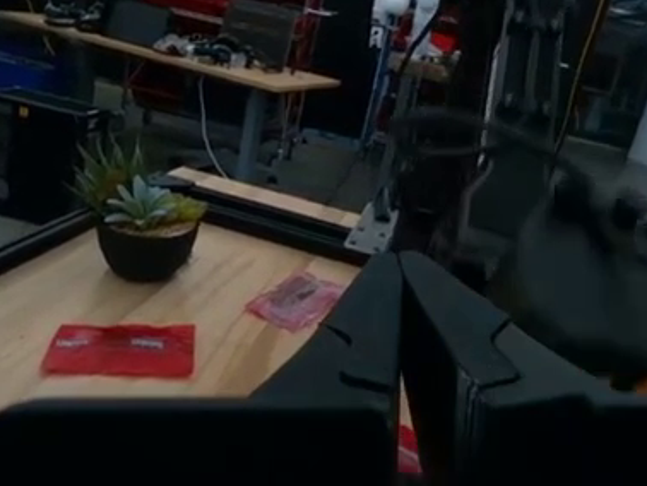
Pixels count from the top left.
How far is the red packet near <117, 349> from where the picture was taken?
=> 44.8 centimetres
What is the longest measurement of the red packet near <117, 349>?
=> 11.1 centimetres
